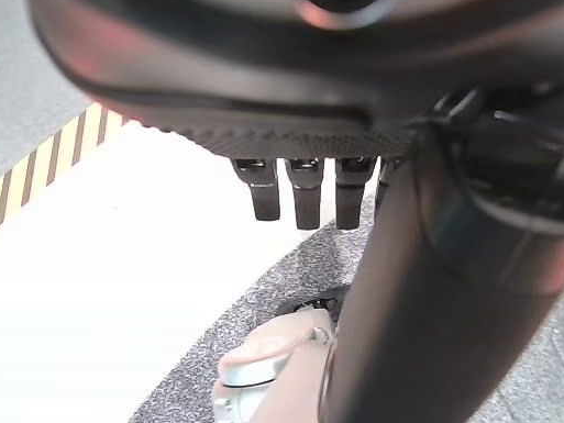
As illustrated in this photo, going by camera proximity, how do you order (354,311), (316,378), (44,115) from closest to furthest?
(354,311), (316,378), (44,115)

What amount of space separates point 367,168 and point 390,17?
0.296 feet

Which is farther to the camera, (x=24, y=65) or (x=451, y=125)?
(x=24, y=65)

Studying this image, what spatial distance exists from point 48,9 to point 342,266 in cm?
56.0

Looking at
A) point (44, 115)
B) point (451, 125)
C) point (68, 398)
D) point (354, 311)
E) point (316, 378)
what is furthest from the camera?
point (44, 115)

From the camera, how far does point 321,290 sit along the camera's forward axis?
57.3 centimetres

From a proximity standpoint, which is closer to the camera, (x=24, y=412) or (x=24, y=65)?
(x=24, y=412)

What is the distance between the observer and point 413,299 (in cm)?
5.3

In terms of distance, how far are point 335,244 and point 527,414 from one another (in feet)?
1.437

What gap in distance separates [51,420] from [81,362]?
4.14 inches

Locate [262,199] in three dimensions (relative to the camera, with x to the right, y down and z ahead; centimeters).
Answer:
(-0.9, -0.6, 17.0)

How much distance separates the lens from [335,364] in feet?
0.267

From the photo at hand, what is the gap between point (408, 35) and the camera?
1.84 inches

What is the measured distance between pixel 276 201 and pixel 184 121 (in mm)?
106

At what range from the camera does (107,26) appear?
5.4cm

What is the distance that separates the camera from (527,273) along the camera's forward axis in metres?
0.045

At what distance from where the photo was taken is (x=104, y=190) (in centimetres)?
66.3

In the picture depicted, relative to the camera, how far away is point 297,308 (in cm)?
56.0

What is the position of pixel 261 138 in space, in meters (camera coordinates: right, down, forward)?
(-0.004, -0.016, 0.079)

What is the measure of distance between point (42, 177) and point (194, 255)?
337 mm

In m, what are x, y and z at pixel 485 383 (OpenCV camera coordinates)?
(0.039, 0.033, 0.057)

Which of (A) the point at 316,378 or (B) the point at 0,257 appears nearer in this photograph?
(A) the point at 316,378

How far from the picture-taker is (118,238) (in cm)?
63.7
